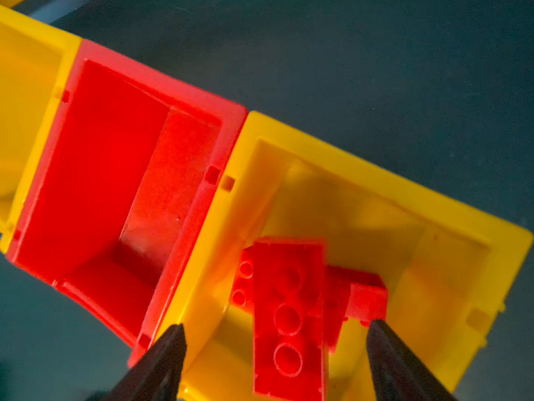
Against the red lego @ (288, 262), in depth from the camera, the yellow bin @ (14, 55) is farther.
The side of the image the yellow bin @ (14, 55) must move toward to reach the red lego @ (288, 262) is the right.
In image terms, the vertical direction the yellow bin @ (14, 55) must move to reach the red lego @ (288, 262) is down.
